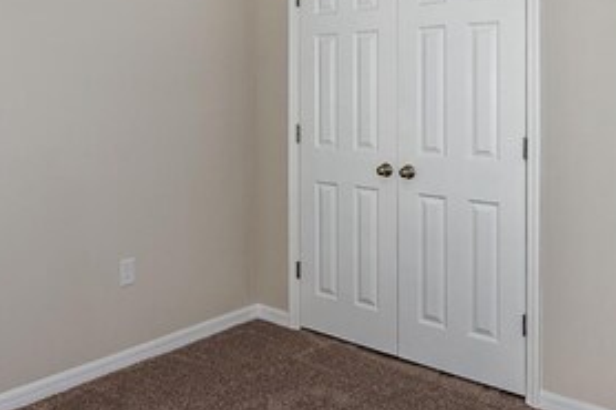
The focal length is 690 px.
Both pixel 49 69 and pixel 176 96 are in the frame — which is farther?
pixel 176 96

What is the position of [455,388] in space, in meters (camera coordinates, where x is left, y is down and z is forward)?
(-0.63, 0.78, 3.20)

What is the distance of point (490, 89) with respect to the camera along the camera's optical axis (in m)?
3.02

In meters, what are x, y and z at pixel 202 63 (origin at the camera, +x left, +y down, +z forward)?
(0.56, -0.75, 3.56)

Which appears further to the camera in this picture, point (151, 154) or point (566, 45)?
point (151, 154)

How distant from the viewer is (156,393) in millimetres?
3077

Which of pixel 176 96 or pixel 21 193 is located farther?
pixel 176 96

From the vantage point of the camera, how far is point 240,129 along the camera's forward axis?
151 inches

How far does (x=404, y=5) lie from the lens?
322cm

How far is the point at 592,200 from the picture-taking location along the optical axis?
2.84 meters

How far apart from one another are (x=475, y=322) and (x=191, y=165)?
1.56m

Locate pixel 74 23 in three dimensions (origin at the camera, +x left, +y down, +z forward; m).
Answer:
(1.03, -0.80, 2.93)

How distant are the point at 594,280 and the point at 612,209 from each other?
11.5 inches

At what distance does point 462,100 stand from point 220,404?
1.67 m

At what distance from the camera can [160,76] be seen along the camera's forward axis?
132 inches

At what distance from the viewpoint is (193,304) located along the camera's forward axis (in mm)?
3696

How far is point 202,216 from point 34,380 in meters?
1.15

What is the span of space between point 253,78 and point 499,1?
4.83 feet

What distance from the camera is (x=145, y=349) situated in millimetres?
3434

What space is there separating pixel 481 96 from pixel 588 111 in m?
0.44

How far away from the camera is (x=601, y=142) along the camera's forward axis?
279 centimetres
